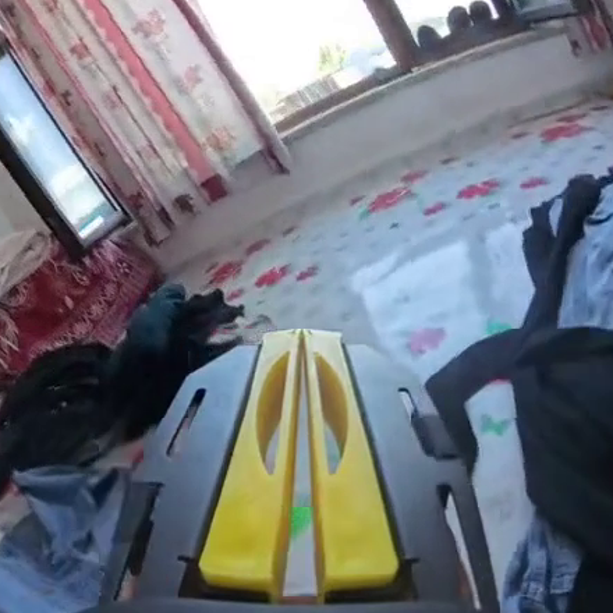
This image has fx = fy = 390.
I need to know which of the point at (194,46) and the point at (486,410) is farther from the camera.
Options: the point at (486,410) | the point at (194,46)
the point at (194,46)

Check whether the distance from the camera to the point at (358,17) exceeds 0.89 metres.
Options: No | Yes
Yes

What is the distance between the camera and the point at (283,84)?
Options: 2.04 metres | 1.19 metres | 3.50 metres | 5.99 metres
2.04 metres

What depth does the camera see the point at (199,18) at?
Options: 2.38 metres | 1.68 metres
1.68 metres

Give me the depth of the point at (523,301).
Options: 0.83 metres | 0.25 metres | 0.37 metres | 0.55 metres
0.83 metres

